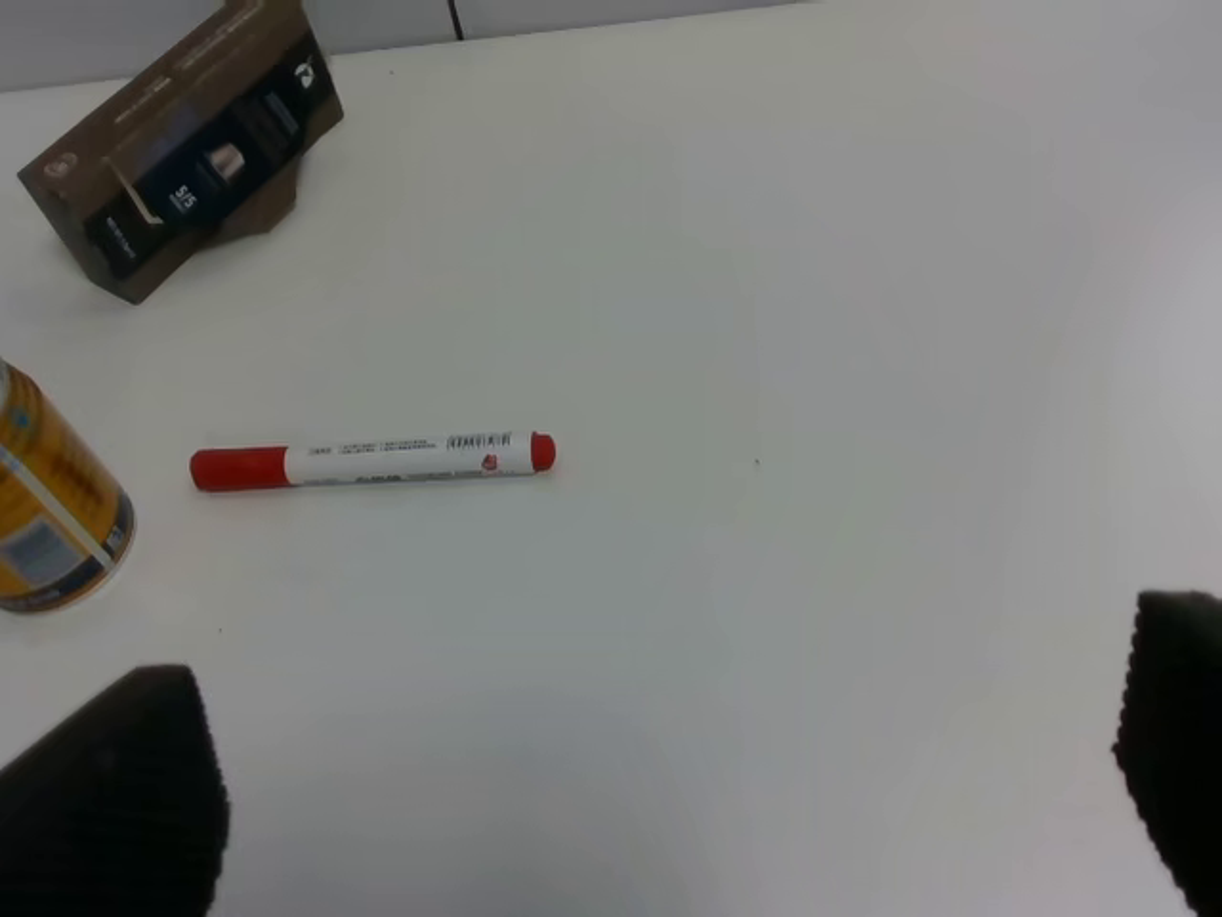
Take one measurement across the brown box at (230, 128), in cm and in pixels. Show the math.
Real size ≈ 15.5 cm
Endpoints: (75, 256), (322, 54)
Size in the image = √((322 − 75)² + (256 − 54)²) = 319 px
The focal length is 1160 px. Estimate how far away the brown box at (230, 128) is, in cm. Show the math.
Depth = focal length × real size / size in the image = 1160 × 15.5 / 319 = 56.4 cm
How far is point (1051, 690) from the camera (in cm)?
38.5
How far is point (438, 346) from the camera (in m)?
0.506
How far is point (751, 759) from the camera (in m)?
0.378
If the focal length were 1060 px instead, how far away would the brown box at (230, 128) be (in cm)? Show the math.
Depth = focal length × real size / size in the image = 1060 × 15.5 / 319 = 51.5 cm
